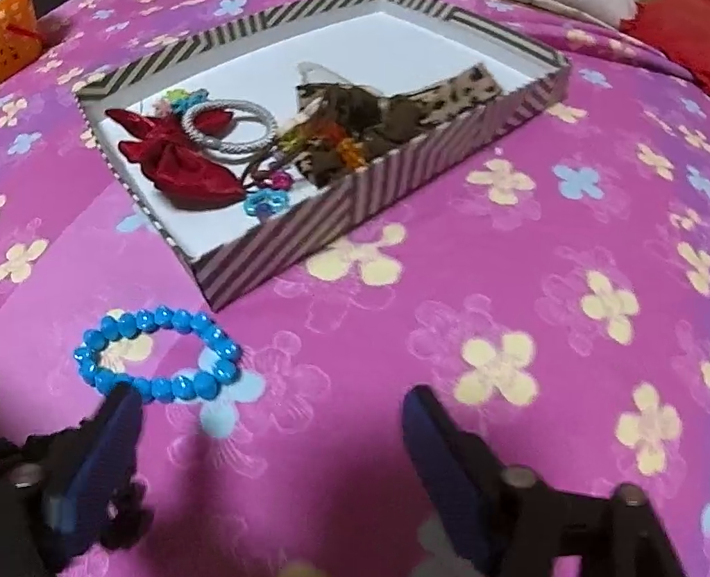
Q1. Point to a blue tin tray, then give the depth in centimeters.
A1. I don't see the blue tin tray anywhere in the frame.

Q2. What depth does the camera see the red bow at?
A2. Roughly 20.9 cm

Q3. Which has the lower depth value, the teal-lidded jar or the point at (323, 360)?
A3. I can't spot any teal-lidded jar.

